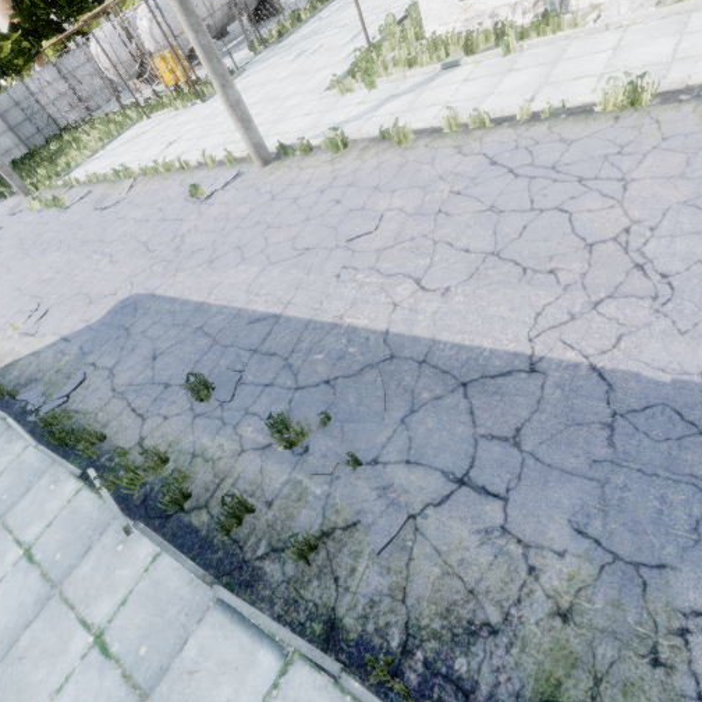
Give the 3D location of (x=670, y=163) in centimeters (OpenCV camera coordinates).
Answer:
(411, -240, 592)

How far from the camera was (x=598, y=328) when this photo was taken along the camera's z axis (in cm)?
464

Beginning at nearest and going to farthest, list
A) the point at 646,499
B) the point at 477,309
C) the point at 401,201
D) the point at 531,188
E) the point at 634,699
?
the point at 634,699, the point at 646,499, the point at 477,309, the point at 531,188, the point at 401,201

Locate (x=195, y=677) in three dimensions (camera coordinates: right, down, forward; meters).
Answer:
(-1.32, 2.79, 3.69)

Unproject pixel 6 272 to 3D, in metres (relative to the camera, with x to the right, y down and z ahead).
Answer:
(-11.29, -2.56, 14.35)

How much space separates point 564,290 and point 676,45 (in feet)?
20.2

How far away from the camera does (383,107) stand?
11.2 meters

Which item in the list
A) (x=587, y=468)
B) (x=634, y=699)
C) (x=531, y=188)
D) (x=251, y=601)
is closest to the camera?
(x=634, y=699)

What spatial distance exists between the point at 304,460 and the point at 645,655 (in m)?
3.21

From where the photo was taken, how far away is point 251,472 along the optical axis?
197 inches

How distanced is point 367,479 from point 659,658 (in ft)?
8.12

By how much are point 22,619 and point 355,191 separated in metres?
8.17

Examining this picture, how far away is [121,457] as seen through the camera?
588 centimetres

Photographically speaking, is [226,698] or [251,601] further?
[251,601]

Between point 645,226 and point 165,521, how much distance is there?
653 centimetres

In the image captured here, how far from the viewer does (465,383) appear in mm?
4768

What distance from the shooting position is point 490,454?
4132mm

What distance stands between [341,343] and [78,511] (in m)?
4.05

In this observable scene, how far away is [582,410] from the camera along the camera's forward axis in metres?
4.10

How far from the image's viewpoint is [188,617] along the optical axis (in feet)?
13.5

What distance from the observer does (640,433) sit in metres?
3.79

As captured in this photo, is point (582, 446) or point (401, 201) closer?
point (582, 446)

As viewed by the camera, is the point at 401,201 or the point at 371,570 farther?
the point at 401,201
